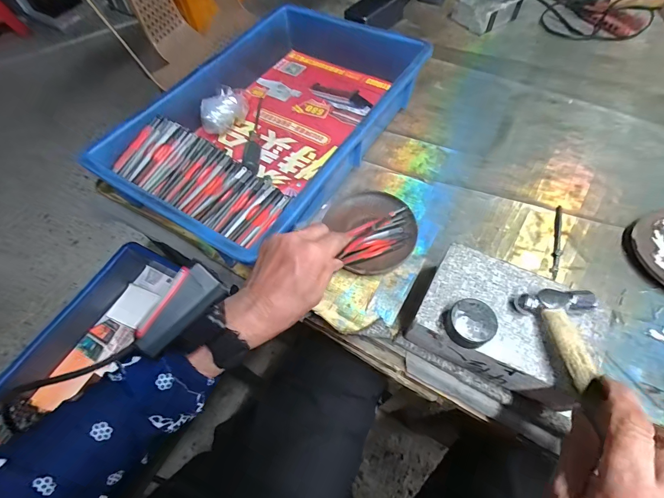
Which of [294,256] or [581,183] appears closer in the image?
[294,256]

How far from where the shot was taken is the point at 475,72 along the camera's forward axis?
1.868 feet

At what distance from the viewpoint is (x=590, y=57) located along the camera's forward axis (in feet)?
1.84

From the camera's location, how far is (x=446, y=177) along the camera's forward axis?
1.483 ft

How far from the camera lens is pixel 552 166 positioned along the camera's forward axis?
0.45m

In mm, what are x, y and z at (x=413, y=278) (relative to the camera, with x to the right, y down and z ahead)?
(94, 34, 381)

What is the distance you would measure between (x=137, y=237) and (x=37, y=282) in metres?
0.29

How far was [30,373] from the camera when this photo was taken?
1.753 ft

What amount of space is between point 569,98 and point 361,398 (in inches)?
21.73

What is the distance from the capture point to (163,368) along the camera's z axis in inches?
9.42

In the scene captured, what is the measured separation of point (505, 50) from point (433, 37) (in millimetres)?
133

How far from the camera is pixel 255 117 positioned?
1.727ft

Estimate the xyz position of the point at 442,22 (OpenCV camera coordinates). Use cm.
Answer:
(22.1, -45.2, 65.1)

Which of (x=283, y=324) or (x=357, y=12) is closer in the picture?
(x=283, y=324)

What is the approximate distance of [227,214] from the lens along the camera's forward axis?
410mm

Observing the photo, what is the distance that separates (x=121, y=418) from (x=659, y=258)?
0.55m

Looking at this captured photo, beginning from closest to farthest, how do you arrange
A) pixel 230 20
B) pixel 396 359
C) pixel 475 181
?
1. pixel 396 359
2. pixel 475 181
3. pixel 230 20

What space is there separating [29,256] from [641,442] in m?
1.30

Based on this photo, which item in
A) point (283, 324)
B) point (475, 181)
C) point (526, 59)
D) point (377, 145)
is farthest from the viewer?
point (526, 59)

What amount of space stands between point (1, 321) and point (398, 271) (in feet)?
3.91

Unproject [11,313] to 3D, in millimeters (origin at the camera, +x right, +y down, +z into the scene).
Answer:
(-929, 188, 949)

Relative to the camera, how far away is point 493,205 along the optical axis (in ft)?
1.40

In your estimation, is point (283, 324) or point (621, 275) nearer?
point (283, 324)
